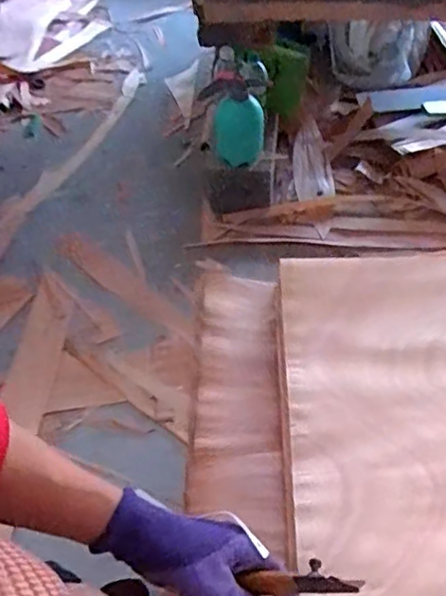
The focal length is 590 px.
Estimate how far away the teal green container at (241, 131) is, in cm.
172.5
